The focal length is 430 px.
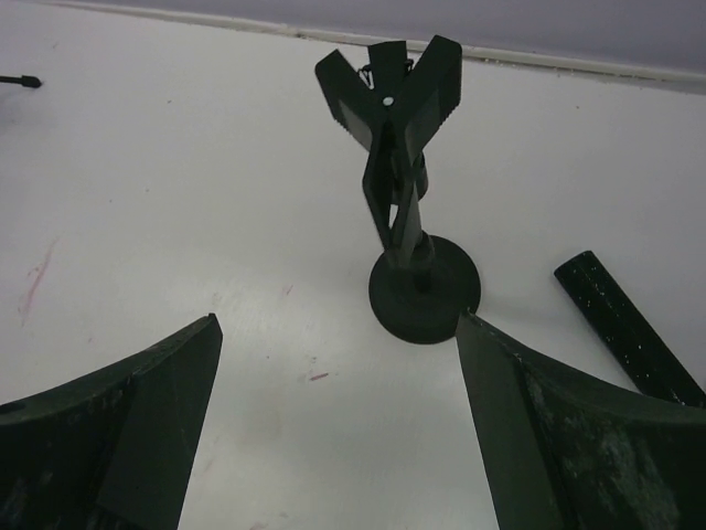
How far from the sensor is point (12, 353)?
50.4cm

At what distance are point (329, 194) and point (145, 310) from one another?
24.6 centimetres

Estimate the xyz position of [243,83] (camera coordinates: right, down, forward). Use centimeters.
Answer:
(-14.4, -23.5, 55.1)

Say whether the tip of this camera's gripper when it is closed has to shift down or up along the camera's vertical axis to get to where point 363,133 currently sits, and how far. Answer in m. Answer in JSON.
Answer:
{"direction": "up", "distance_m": 0.067}

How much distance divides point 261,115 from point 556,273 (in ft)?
1.253

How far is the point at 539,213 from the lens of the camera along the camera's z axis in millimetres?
436

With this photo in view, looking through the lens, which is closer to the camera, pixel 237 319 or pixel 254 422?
pixel 254 422

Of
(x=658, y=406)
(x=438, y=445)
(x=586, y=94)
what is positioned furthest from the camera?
(x=586, y=94)

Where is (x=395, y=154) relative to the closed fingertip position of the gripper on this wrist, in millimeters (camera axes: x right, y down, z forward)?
(20, -60, 4)

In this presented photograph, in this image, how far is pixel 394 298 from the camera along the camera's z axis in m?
0.425

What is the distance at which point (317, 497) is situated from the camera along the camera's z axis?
1.319ft

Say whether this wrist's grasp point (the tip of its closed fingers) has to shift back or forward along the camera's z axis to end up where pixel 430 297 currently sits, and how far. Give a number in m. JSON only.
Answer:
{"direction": "forward", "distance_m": 0.269}

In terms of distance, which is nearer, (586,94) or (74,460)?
(74,460)

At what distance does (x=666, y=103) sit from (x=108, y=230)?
0.644 m

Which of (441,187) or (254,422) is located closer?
(254,422)

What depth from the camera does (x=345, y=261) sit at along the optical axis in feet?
1.509

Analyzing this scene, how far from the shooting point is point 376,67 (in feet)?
0.498

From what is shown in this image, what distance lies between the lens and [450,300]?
0.414 m

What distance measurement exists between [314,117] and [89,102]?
1.084 feet

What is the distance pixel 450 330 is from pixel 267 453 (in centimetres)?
21.4

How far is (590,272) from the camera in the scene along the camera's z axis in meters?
0.383

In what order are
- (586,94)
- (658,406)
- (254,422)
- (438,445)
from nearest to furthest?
(658,406)
(438,445)
(254,422)
(586,94)

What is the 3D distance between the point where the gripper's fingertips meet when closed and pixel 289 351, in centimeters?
30.9

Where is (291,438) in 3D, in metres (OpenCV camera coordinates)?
(-0.063, 0.167, 0.421)

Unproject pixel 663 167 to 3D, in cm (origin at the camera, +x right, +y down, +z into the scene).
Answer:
(30.7, -10.0, 42.7)

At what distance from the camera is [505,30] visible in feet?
1.571

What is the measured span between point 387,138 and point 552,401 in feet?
0.332
